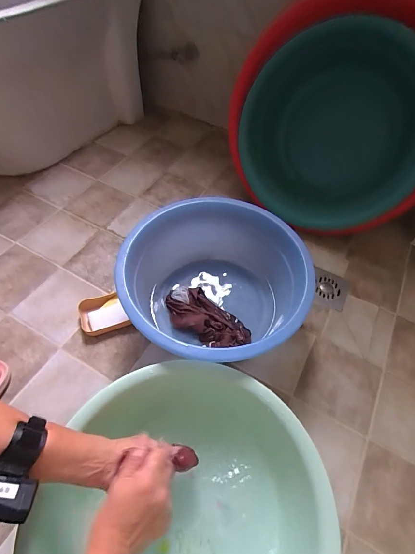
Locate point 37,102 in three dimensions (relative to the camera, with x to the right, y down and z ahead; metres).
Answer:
(-0.504, -0.519, 0.936)

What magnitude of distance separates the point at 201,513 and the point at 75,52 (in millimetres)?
1074

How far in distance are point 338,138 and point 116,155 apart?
2.283 feet

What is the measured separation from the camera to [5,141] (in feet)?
3.05

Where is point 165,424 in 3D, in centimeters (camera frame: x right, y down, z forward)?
(-7.1, 25.1, 53.7)

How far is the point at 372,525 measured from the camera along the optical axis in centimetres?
48.8

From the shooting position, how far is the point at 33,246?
31.49 inches

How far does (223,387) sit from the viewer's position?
19.88 inches

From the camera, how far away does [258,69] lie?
78.3cm

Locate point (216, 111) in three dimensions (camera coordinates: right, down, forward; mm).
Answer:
(40, -703, 1314)

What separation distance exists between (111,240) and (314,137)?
64.6cm

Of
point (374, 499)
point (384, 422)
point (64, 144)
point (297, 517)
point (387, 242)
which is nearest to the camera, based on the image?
point (297, 517)

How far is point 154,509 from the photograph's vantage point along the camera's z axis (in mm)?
352

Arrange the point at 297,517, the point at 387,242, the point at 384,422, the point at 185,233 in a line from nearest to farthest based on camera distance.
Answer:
the point at 297,517 < the point at 384,422 < the point at 185,233 < the point at 387,242

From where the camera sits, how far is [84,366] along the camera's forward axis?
0.62m

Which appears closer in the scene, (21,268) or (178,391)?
(178,391)

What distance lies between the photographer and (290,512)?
1.497ft

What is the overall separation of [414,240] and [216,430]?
728 mm

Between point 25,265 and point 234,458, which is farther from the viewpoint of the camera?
point 25,265

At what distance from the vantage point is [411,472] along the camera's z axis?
0.53 m

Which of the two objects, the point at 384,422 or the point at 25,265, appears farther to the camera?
the point at 25,265

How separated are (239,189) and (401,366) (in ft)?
2.18

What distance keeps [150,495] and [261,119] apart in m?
0.88
